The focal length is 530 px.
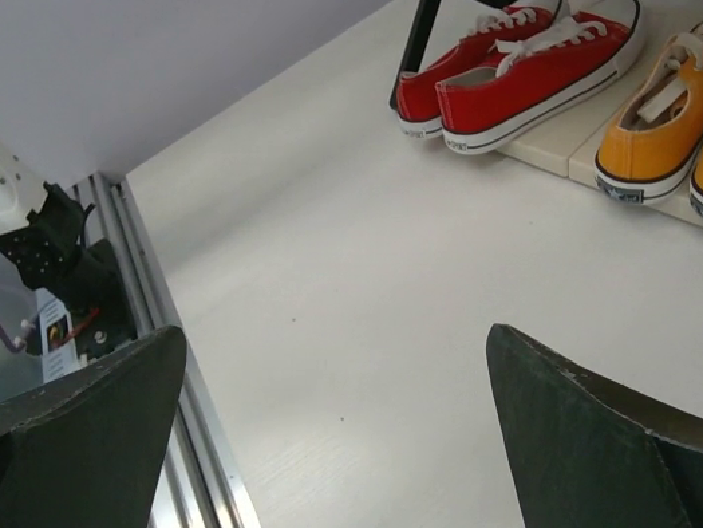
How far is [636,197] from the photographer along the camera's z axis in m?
0.41

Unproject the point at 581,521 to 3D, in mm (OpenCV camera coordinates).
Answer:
(41, 45, 92)

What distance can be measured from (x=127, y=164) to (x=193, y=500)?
2.050 ft

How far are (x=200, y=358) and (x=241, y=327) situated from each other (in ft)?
0.17

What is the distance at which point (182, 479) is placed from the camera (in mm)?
447

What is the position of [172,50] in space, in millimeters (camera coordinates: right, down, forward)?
(-278, -330, 806)

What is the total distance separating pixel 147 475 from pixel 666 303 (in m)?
0.40

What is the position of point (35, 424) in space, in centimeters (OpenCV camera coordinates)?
(-4.8, 2.4, 7.9)

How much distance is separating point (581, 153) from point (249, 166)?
0.42 m

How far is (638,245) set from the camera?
1.413 ft

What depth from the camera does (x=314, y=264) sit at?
551mm

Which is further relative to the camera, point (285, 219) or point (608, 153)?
point (285, 219)

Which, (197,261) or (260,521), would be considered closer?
(260,521)

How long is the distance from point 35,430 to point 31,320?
2.264 ft

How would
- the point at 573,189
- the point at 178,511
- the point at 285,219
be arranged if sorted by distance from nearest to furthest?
the point at 178,511 < the point at 573,189 < the point at 285,219

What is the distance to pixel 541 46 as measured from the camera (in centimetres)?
50.5

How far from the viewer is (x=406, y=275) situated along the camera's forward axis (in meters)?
0.50

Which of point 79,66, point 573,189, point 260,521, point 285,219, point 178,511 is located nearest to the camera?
point 260,521

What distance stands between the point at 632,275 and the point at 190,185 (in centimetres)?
56.5

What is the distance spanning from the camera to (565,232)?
46.4 cm

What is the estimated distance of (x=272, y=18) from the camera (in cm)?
84.7

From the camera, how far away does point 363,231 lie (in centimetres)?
55.7

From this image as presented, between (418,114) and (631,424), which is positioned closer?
(631,424)
